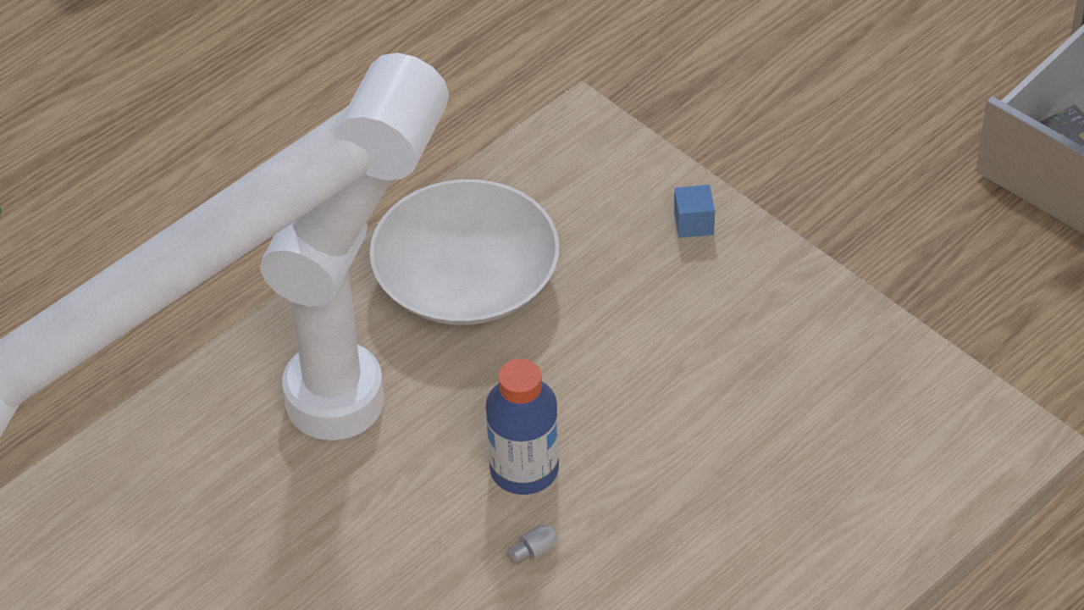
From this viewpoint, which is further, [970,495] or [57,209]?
[57,209]

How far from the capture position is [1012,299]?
314.0 cm

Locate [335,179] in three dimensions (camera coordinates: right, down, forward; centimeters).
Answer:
(-13.3, -8.1, 167.3)

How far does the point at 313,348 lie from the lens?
1862 mm

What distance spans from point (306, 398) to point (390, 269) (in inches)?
5.95

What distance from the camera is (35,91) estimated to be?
341.2 centimetres

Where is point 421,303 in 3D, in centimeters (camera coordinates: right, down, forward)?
(-9.3, -0.1, 199.5)

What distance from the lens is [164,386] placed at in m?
1.958

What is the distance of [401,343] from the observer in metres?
1.980

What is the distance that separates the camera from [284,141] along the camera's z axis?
131.57 inches

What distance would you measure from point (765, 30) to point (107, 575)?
180.6 centimetres

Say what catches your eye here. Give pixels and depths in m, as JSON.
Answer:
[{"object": "plug", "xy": [533, 544], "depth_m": 1.834}, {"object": "cube", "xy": [694, 211], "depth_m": 2.024}]

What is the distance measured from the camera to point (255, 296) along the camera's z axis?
3171mm

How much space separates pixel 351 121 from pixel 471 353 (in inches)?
14.38

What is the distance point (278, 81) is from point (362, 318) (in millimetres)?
1463

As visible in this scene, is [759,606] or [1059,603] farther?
[1059,603]

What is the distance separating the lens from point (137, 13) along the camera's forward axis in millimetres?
3503

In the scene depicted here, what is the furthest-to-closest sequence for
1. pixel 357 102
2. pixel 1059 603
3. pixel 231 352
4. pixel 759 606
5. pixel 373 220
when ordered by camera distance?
pixel 373 220
pixel 1059 603
pixel 231 352
pixel 759 606
pixel 357 102
